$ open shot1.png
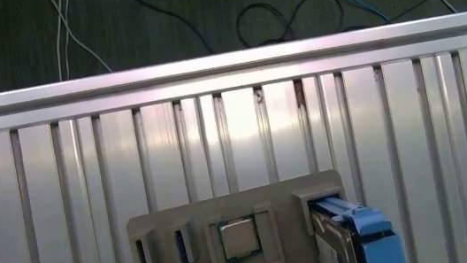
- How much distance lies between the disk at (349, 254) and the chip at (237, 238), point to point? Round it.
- 0.14 m.
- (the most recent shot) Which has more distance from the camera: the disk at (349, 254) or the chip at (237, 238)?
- The chip.
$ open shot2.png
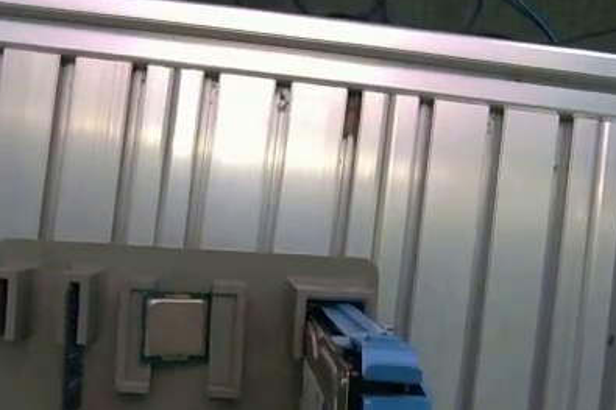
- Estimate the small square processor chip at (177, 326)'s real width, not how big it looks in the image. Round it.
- 0.03 m.
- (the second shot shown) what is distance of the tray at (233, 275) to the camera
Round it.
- 0.33 m.
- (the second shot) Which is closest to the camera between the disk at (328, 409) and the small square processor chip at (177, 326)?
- The disk.
